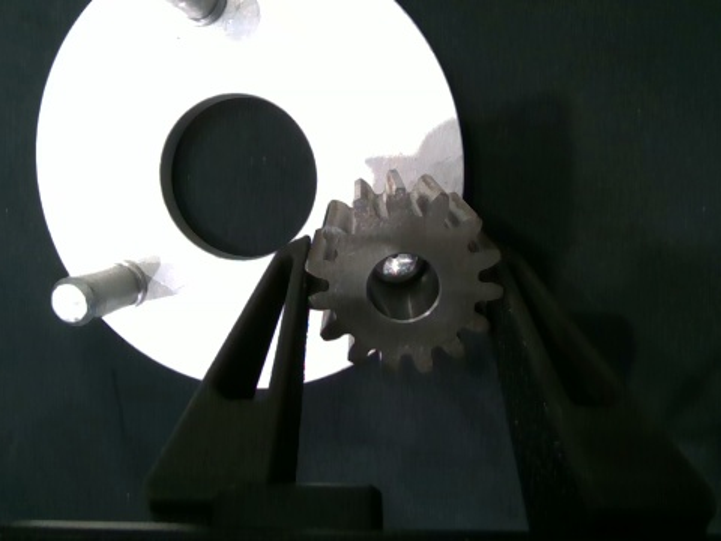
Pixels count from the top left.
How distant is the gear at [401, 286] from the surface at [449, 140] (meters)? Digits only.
0.047
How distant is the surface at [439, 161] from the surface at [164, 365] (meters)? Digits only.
0.116
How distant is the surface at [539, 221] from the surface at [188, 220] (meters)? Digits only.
0.110
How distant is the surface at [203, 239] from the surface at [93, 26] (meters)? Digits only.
0.070
